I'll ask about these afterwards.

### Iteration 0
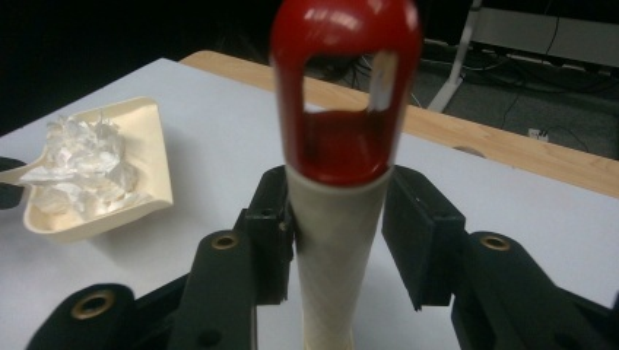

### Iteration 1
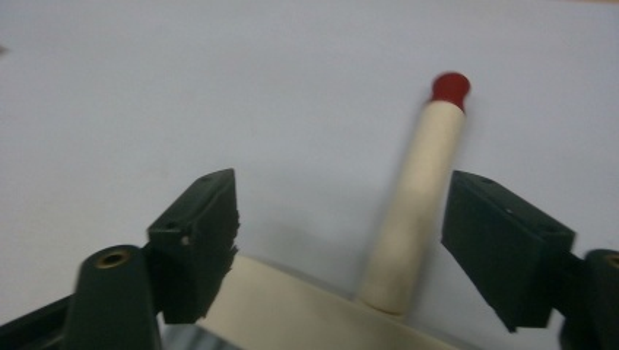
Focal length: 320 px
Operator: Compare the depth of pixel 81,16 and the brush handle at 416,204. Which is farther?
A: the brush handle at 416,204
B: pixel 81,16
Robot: B
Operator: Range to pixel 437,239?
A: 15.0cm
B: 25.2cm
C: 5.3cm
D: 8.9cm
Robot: A
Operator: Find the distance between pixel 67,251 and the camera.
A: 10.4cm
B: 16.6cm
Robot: B
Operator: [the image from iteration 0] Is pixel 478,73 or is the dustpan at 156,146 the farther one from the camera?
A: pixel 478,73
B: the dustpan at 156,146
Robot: A
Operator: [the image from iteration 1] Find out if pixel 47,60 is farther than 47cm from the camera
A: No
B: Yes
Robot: A
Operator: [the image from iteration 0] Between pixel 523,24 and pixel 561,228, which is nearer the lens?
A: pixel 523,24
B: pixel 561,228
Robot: B
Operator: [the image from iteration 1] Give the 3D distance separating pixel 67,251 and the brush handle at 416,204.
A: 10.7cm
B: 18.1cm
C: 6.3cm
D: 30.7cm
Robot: B
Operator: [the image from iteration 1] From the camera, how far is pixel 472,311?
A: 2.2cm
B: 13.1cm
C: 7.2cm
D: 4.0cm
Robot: B
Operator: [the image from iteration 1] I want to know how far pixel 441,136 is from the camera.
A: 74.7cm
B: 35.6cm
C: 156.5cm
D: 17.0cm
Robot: D
